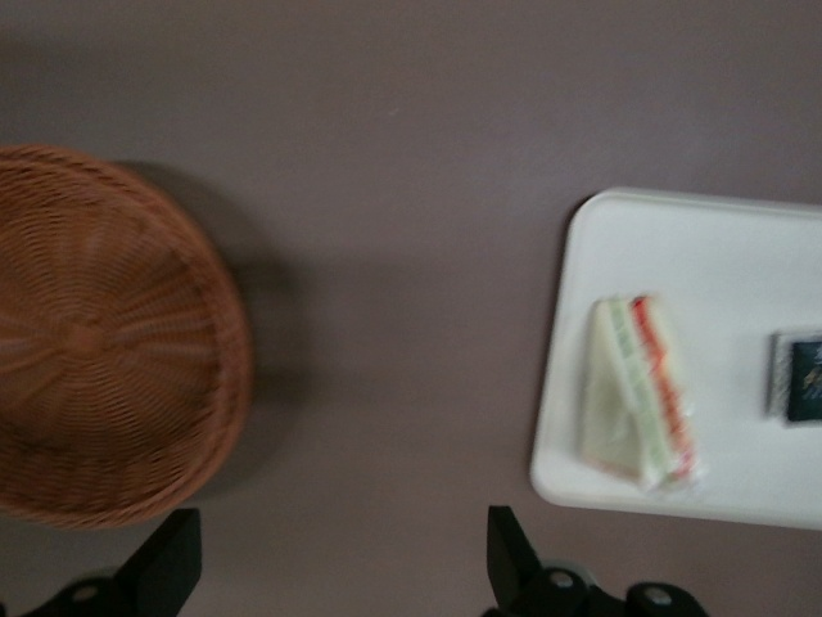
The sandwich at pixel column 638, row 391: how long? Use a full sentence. The physical length of the sandwich at pixel column 638, row 391 comes to roughly 16.1 centimetres.
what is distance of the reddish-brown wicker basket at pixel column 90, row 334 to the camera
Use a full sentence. The z-distance from the camera to the reddish-brown wicker basket at pixel column 90, row 334 is 40.2 centimetres.
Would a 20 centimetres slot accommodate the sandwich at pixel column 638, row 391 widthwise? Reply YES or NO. YES
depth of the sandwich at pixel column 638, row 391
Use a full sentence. The camera sees the sandwich at pixel column 638, row 391 at a depth of 41.1 centimetres.
